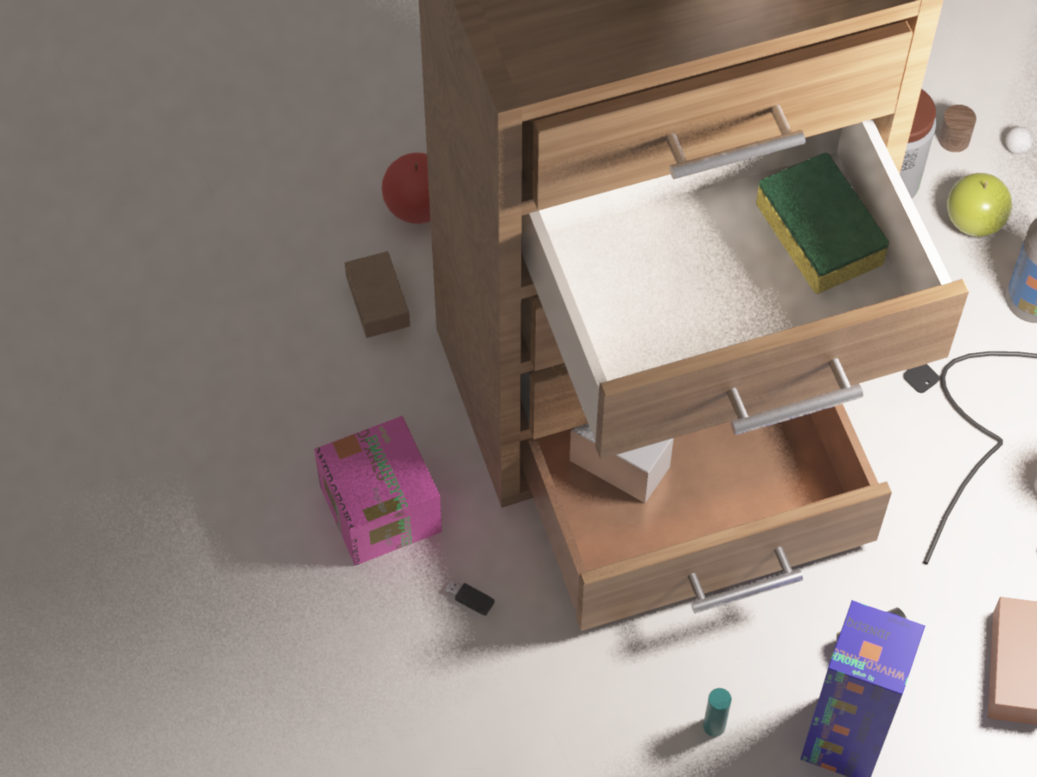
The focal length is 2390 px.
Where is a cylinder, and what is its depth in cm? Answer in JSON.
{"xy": [957, 128], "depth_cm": 240.0}
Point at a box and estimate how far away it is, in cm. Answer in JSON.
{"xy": [378, 489], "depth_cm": 215.7}
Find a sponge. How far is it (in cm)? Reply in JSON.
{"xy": [822, 223], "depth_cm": 188.9}
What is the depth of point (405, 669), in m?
2.156
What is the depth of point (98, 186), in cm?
240.9
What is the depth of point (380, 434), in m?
2.185
